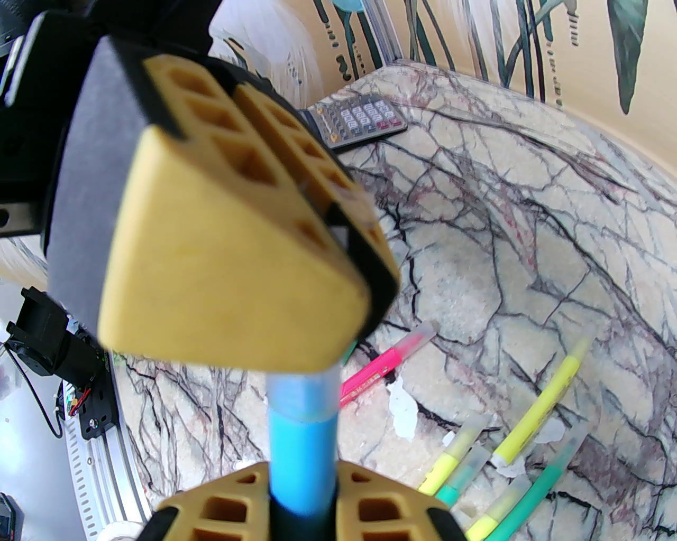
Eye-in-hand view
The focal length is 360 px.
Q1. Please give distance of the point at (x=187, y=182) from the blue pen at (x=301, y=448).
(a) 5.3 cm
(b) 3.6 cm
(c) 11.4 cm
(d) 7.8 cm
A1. a

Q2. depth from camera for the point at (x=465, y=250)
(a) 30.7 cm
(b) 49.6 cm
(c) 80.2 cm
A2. a

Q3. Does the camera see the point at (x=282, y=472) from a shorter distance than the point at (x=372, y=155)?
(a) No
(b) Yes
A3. b

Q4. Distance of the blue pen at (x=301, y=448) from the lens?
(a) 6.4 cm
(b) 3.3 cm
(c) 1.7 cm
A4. a

